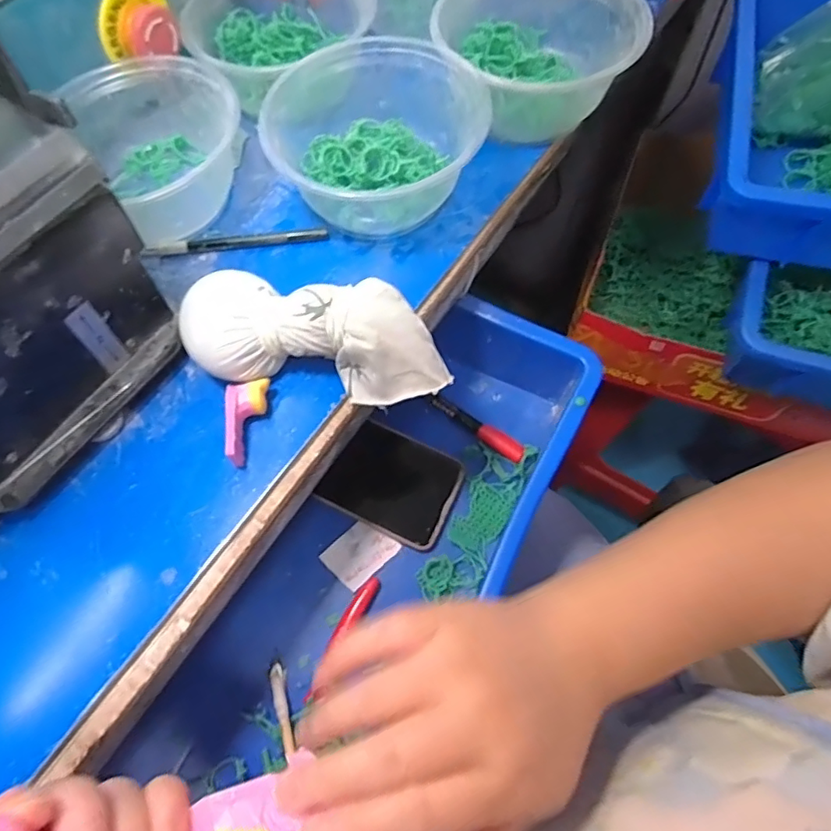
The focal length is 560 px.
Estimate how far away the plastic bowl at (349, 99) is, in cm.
35.7
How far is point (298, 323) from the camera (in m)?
0.29
